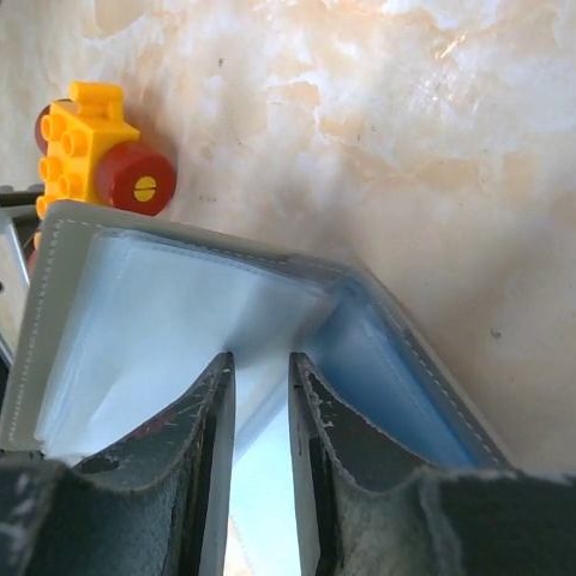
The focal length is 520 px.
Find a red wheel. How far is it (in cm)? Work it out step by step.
Position in the image: (136, 177)
Opposite edges: (96, 167), (174, 186)
Apparent size = √((174 − 96)² + (186 − 167)²) = 80 px
True size ≈ 2.8 cm
Distance = focal length × true size / apparent size = 520 × 2.8 / 80 = 18.2 cm
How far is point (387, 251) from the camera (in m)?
0.138
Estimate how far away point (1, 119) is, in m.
0.290
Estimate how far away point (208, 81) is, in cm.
17.2
